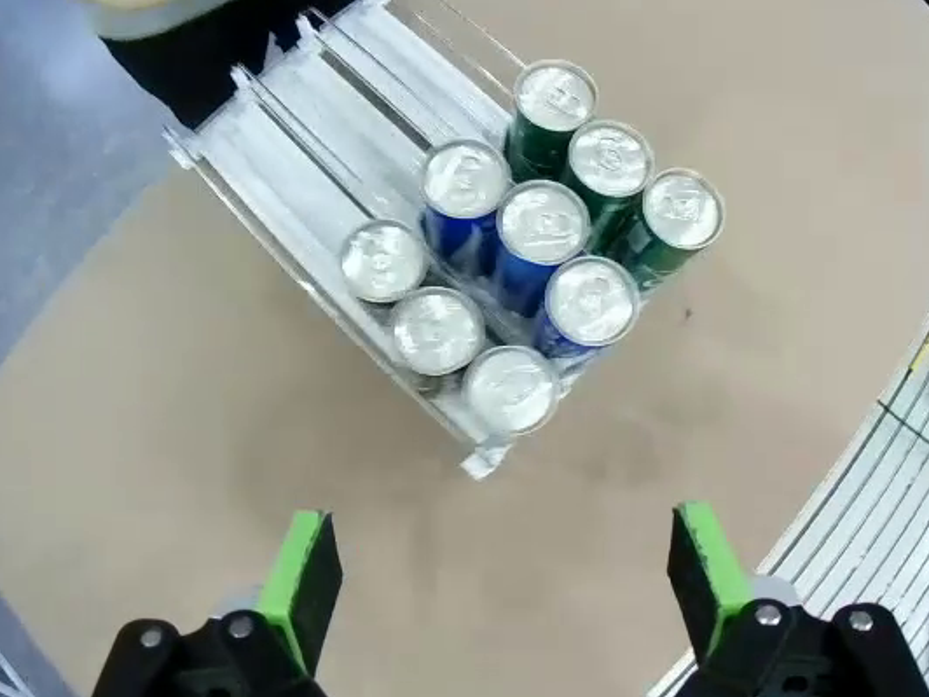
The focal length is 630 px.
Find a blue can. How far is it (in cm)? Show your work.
Pixel: (465, 177)
Edge pixels: (425, 198), (495, 213)
Apparent span = √((495 − 425)² + (213 − 198)²) = 72 px
Real span ≈ 4.1 cm
Distance from the camera = focal length × real span ÷ apparent span = 630 × 4.1 ÷ 72 = 35.9 cm
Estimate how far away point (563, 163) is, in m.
0.405
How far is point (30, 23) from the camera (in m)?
1.479
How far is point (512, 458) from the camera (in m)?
0.470
